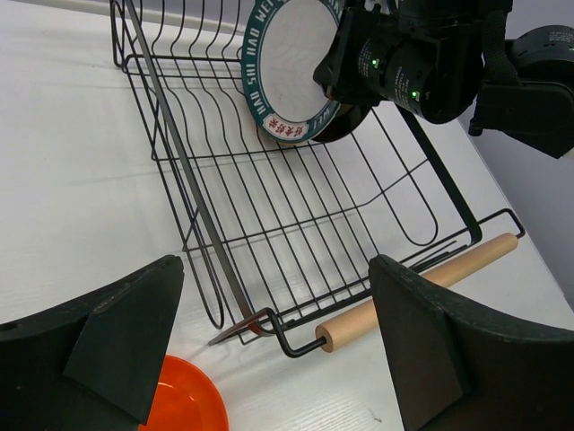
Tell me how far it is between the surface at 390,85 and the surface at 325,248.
Just about 26 cm.
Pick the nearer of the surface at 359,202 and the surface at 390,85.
The surface at 390,85 is in front.
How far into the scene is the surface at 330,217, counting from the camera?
Its depth is about 51 cm.
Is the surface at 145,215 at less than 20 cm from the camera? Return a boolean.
False
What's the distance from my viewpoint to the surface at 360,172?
I'd say 59 cm.
